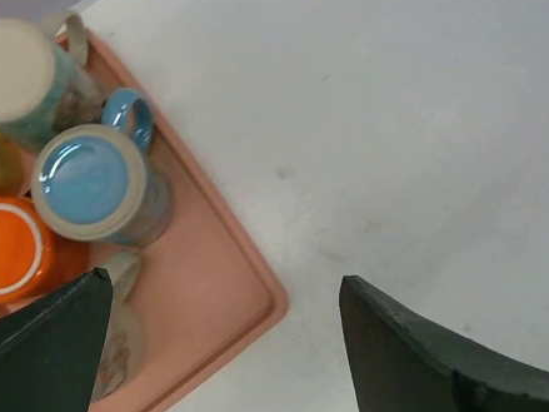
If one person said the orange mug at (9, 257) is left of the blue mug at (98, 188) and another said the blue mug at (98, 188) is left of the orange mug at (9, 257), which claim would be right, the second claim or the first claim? the first claim
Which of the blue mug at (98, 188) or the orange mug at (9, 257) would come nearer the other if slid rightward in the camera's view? the orange mug
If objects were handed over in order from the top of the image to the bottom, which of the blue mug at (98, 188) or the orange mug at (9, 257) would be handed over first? the blue mug
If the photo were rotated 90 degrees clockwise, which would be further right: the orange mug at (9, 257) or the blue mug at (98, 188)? the blue mug
